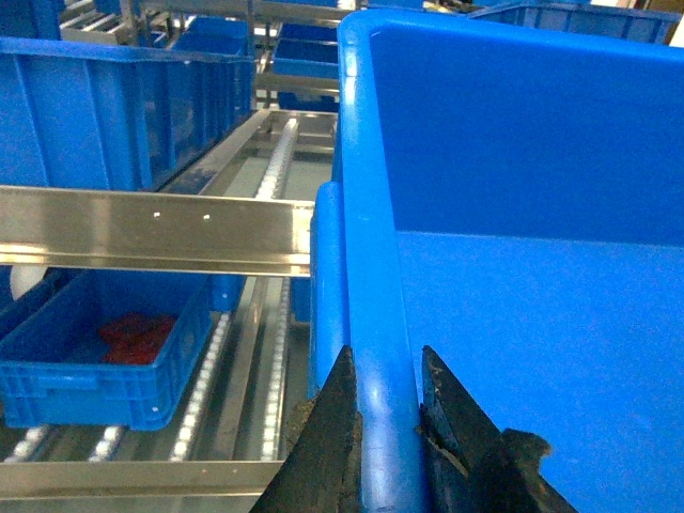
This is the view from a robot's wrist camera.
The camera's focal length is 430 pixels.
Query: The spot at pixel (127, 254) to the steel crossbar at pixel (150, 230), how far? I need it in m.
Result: approx 0.040 m
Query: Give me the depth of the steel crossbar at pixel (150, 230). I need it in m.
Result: It's about 0.480 m away.
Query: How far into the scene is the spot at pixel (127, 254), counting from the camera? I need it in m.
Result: I'd estimate 0.487 m.
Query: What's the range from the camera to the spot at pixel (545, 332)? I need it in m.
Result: That's 0.308 m.
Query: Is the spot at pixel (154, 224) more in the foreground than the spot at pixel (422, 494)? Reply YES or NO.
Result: NO
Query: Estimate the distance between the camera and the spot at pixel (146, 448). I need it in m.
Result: Close to 0.858 m.
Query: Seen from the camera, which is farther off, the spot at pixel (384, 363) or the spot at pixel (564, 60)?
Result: It's the spot at pixel (564, 60).
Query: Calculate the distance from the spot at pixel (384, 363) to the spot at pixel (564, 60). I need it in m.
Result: Best guess: 0.204 m.
